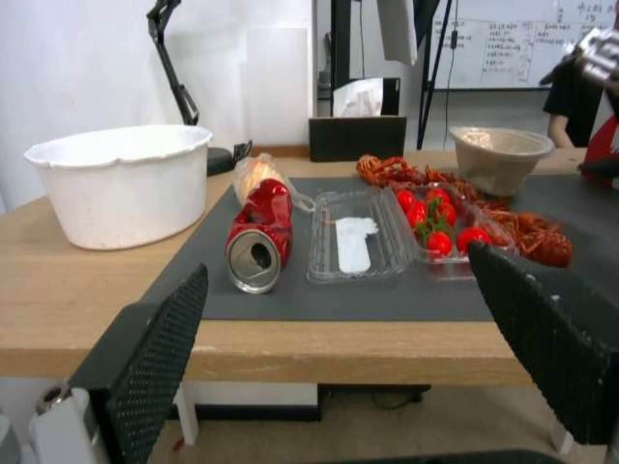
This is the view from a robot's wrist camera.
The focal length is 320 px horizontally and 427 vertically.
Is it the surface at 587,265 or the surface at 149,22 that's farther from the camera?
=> the surface at 149,22
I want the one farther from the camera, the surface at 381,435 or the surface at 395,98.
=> the surface at 395,98
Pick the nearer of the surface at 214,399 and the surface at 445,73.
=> the surface at 214,399
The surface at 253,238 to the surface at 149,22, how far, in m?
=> 0.679 m
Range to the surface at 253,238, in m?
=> 0.294 m
